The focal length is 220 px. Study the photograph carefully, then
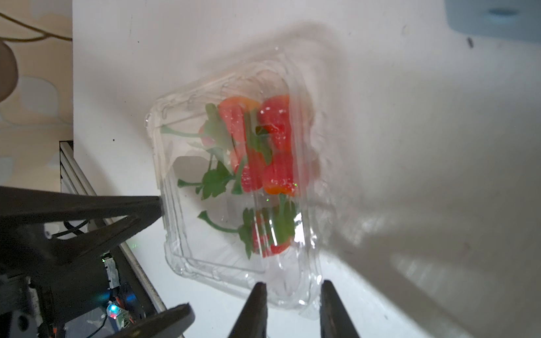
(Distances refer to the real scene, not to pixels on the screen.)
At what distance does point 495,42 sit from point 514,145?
0.032 metres

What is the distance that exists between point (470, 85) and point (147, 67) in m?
0.231

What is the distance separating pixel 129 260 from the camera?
299 mm

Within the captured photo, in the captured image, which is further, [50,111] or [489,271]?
[50,111]

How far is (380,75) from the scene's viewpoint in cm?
8.7

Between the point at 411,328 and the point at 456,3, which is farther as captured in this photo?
the point at 411,328

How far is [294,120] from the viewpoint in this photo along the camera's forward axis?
0.368 ft

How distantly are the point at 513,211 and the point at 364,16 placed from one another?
0.086 m

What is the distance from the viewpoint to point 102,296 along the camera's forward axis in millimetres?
293

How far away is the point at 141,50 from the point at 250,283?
0.211 m

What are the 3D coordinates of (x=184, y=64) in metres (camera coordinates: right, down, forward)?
(-0.063, -0.073, 0.170)

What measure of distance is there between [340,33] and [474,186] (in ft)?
0.253

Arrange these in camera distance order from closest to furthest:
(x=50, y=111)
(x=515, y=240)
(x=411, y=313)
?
(x=515, y=240), (x=411, y=313), (x=50, y=111)

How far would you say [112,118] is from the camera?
27.2 centimetres

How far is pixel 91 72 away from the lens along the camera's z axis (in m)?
0.298

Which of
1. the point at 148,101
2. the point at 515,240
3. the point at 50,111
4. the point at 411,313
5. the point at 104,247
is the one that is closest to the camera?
the point at 515,240

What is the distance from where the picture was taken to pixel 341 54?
9.6 centimetres

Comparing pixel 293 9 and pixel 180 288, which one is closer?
pixel 293 9

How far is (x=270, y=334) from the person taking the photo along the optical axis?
146 millimetres

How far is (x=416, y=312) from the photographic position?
0.090 meters

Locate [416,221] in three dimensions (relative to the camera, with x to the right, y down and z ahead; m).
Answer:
(0.060, 0.020, 0.086)

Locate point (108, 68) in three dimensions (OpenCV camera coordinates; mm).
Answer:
(-179, -105, 261)
